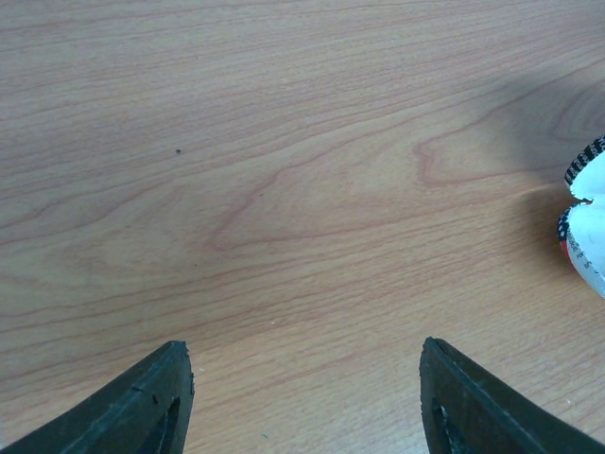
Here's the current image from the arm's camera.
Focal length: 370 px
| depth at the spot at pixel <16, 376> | 5.0 in |
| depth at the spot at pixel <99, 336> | 5.4 in |
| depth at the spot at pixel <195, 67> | 6.7 in |
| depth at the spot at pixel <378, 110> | 7.4 in |
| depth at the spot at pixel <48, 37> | 6.3 in |
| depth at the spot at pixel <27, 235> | 5.5 in |
